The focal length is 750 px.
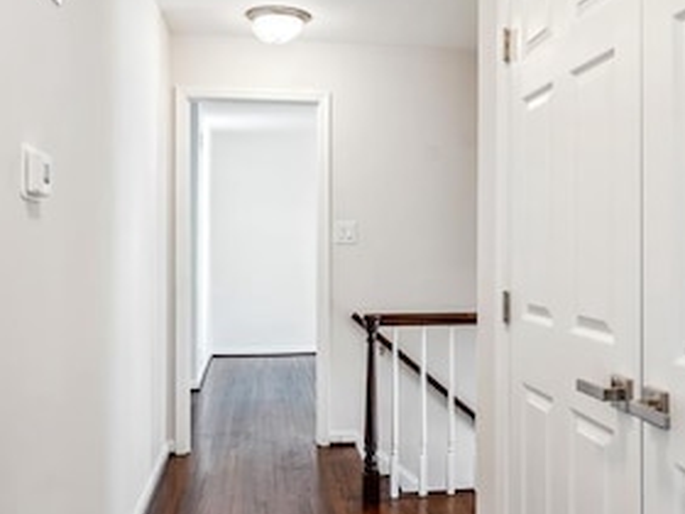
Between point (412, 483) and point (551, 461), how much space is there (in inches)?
81.6

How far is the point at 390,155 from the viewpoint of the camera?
4.49m

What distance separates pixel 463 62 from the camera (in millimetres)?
4554

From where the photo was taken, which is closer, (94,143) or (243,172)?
(94,143)

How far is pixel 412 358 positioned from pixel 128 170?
2.04 m

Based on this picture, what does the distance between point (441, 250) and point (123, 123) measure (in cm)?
221

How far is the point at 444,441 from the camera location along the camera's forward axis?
4560 mm

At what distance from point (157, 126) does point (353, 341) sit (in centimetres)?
163

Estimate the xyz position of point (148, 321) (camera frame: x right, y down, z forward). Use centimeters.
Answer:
(-90, 30, 361)

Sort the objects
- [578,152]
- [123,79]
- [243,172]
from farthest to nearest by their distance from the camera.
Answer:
[243,172], [123,79], [578,152]

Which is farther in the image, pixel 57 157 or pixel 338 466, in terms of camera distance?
pixel 338 466

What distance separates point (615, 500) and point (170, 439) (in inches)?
129

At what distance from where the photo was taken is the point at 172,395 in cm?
433

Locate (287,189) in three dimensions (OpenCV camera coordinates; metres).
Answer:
(-0.58, -0.74, 8.36)

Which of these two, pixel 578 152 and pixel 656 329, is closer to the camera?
pixel 656 329

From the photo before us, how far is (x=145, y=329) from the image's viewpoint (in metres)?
3.53

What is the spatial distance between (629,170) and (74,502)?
1.71 m

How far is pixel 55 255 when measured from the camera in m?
1.93

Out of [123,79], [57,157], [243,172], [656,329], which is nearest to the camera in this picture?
[656,329]

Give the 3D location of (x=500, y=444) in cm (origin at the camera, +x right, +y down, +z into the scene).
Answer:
(47, 55, 216)

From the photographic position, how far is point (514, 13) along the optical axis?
6.75 feet

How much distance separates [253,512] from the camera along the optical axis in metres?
3.36

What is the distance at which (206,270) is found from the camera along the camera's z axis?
7793 millimetres
